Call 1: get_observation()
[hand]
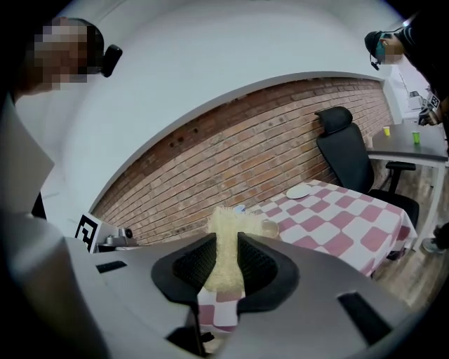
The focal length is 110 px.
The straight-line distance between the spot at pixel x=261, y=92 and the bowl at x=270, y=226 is 0.82 meters.
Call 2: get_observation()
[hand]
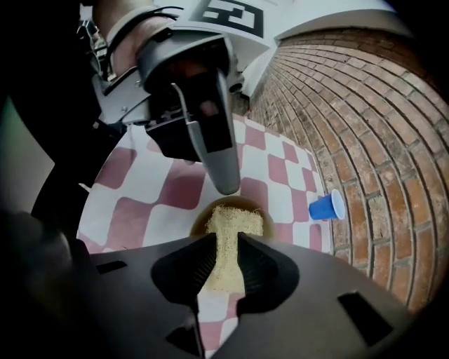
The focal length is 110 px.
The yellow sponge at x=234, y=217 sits 0.13 meters from the camera.
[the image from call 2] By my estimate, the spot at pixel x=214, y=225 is 0.12 meters from the camera.
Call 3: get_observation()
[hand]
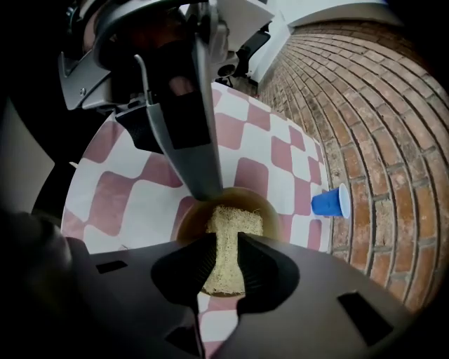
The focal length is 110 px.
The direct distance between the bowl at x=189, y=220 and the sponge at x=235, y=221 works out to 0.05 meters.
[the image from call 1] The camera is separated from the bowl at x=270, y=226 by 0.41 meters.
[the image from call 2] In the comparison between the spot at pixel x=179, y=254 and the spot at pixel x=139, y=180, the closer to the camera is the spot at pixel x=179, y=254.
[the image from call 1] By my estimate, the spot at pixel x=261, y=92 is 0.59 meters from the camera.
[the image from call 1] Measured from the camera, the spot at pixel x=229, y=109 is 0.62 meters away.
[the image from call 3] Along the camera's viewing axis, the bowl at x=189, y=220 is 0.11 meters out.
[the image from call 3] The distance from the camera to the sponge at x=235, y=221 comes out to 0.12 meters.
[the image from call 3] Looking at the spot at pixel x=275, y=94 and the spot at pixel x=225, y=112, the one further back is the spot at pixel x=275, y=94.
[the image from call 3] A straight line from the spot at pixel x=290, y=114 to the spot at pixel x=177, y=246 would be 0.84 meters long.
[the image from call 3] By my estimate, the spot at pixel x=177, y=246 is 0.07 meters from the camera.
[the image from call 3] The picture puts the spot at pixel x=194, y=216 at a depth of 0.11 meters.
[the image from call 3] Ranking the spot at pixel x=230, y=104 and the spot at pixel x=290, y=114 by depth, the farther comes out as the spot at pixel x=290, y=114.
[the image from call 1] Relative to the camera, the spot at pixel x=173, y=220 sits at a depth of 0.79 meters.
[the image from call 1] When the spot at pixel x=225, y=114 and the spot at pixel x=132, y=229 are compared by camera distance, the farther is the spot at pixel x=132, y=229.
